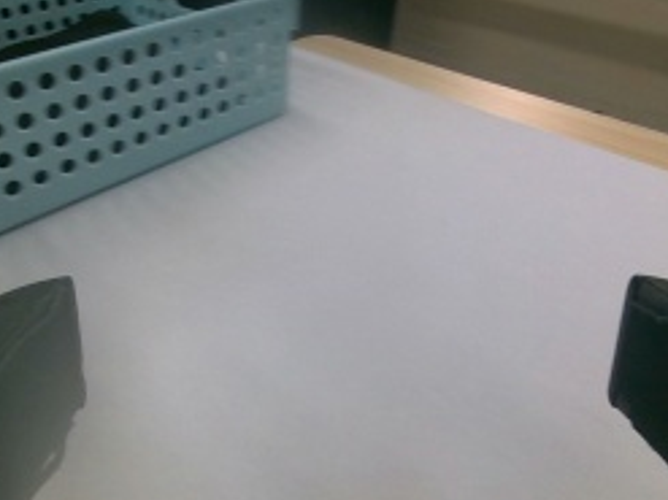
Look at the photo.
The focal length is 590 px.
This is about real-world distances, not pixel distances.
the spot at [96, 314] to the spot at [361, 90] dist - 27.9 cm
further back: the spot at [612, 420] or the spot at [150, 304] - the spot at [150, 304]
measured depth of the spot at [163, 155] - 34.1 cm
